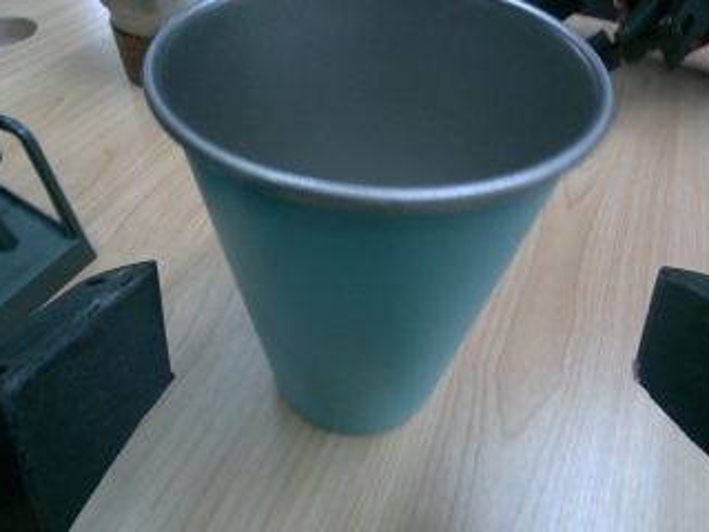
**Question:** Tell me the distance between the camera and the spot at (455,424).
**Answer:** 162 millimetres from the camera.

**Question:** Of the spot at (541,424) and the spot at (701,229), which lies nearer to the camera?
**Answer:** Pretty sure it's the spot at (541,424).

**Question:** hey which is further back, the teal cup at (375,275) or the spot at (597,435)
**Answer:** Probably the spot at (597,435).

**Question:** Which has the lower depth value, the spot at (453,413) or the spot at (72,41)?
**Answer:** The spot at (453,413), by the look of it.

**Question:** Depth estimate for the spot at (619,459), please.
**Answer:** 156 millimetres.

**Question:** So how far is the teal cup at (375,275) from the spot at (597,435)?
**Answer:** Just about 122 millimetres.

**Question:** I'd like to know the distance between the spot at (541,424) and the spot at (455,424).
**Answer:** About 30 millimetres, straight-line.

